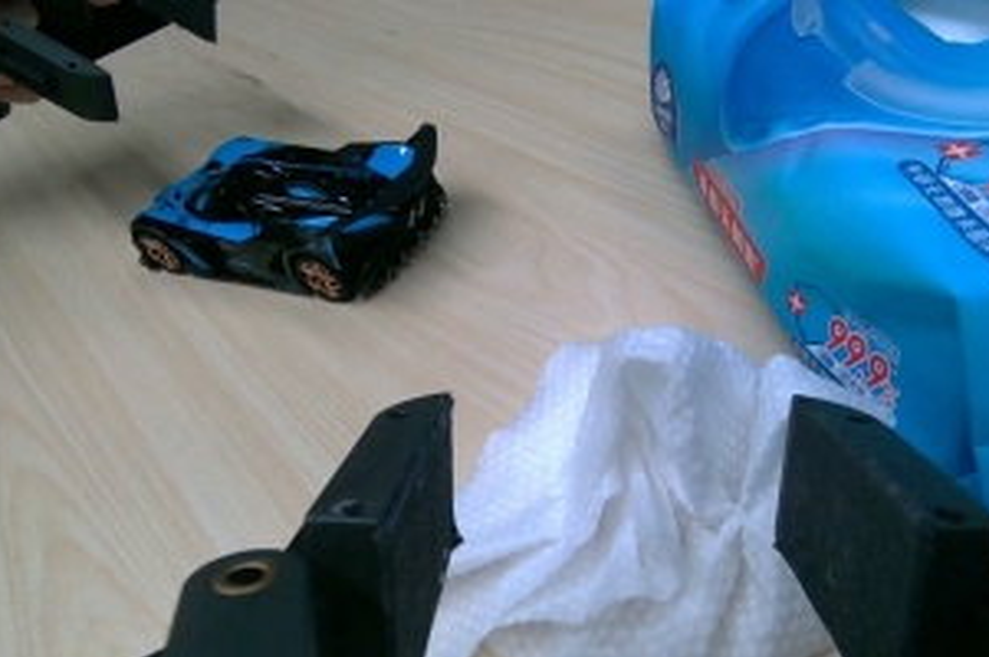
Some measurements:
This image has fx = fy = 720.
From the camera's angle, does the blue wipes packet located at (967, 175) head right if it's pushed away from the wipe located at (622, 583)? Yes.
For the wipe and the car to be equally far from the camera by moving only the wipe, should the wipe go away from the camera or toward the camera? Away from the camera.
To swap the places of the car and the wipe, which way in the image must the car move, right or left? Right.
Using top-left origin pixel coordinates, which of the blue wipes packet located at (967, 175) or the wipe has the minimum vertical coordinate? The blue wipes packet.
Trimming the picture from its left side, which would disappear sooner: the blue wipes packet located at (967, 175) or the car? The car.
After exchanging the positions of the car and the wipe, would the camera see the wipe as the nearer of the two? No.
